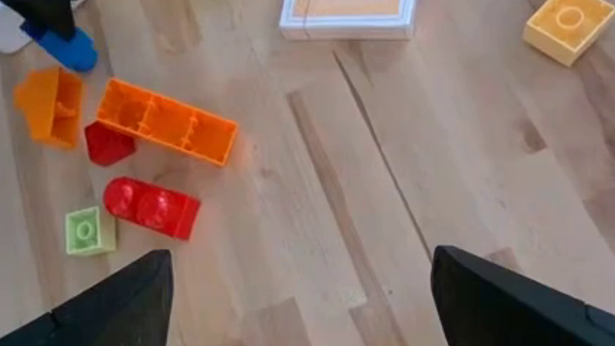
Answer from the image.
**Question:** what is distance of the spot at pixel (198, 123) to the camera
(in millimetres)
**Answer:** I'd say 335 mm.

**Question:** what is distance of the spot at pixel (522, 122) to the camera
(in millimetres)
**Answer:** I'd say 296 mm.

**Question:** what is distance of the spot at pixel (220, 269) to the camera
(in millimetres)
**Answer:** I'd say 329 mm.

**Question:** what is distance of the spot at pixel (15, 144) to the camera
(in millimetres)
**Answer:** I'd say 421 mm.

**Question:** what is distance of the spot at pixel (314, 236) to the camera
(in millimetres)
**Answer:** I'd say 315 mm.

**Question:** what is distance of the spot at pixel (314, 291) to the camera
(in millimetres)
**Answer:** I'd say 306 mm.

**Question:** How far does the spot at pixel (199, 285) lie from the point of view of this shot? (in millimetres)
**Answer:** Its depth is about 331 mm.

